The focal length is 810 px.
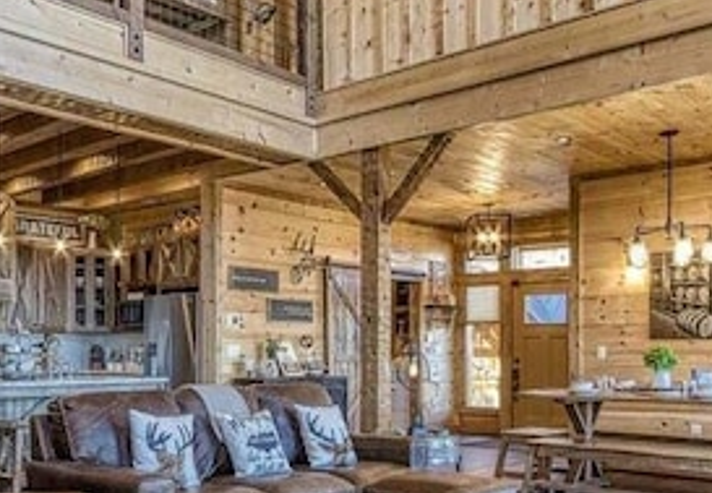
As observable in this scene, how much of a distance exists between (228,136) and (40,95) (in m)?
1.67

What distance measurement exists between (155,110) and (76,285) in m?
4.15

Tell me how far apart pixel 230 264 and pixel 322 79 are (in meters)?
2.26

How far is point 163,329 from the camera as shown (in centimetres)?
885

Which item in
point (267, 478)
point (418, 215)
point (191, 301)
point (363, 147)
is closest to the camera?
point (267, 478)

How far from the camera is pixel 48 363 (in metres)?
7.40

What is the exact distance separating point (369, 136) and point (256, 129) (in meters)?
0.93

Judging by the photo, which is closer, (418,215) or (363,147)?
(363,147)

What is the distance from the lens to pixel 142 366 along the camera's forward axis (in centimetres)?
895

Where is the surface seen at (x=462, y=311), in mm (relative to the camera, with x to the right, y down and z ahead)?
(1456, 979, 12195)

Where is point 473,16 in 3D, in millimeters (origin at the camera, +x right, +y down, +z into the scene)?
(789, -1649, 6447)

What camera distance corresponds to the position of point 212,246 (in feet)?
27.6

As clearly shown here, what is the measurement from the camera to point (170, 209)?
30.5 feet

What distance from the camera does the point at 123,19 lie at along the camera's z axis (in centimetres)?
561

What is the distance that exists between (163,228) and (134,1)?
389 cm

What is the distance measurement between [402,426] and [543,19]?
6327 mm

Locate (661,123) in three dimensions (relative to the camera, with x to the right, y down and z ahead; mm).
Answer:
(2346, -934, 7290)

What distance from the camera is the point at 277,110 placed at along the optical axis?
272 inches

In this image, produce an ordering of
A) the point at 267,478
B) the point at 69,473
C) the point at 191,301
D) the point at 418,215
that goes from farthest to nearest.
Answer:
the point at 418,215 → the point at 191,301 → the point at 267,478 → the point at 69,473

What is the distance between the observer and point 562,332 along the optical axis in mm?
11246

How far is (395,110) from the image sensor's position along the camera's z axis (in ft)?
22.4

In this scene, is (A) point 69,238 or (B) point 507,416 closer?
(A) point 69,238

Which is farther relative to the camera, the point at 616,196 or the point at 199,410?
the point at 616,196
